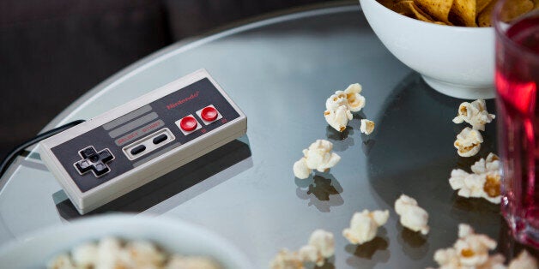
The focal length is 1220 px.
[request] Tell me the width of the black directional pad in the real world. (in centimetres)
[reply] 2.4 cm
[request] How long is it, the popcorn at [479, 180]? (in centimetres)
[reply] 3.0 cm
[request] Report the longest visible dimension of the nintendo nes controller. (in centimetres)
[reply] 11.9 cm
